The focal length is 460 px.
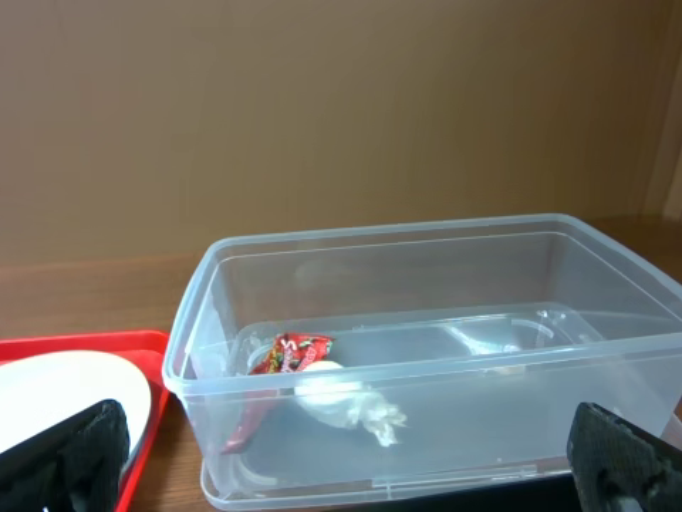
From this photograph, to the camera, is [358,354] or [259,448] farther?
[358,354]

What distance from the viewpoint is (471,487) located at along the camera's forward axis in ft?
0.889

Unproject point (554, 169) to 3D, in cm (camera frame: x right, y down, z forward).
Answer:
(29.1, -11.7, 61.9)

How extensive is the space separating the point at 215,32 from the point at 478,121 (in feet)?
1.082

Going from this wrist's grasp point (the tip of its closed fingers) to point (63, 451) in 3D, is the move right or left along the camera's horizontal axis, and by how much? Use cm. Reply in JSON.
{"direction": "left", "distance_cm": 4.6}

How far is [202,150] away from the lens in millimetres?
561

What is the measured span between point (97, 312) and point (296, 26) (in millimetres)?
378

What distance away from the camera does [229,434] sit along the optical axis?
0.842ft

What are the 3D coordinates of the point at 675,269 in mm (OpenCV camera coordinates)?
(386, 16, 521)

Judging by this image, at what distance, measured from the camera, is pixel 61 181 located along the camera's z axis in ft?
1.838

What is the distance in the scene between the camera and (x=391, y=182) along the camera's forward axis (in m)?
0.604

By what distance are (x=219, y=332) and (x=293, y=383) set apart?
0.138 metres

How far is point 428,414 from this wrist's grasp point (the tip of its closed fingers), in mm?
172

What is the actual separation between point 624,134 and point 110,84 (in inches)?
25.47

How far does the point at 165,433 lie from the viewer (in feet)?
1.105

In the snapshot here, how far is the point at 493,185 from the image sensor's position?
620 mm

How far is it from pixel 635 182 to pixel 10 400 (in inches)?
29.94

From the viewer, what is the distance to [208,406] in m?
0.239

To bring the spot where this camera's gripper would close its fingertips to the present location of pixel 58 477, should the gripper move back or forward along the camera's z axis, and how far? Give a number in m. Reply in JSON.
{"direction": "back", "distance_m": 0.021}

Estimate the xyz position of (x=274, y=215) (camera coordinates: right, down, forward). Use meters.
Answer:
(-0.086, -0.053, 0.607)

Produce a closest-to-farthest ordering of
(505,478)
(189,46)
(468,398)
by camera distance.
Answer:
1. (468,398)
2. (505,478)
3. (189,46)

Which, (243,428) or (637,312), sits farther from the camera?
(637,312)

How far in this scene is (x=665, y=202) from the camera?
65.9cm

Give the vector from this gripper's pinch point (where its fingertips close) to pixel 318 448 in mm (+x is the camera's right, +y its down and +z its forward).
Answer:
(-14, 74, 166)

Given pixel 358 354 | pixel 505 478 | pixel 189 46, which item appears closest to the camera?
pixel 505 478

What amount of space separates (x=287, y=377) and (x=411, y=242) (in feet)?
0.644
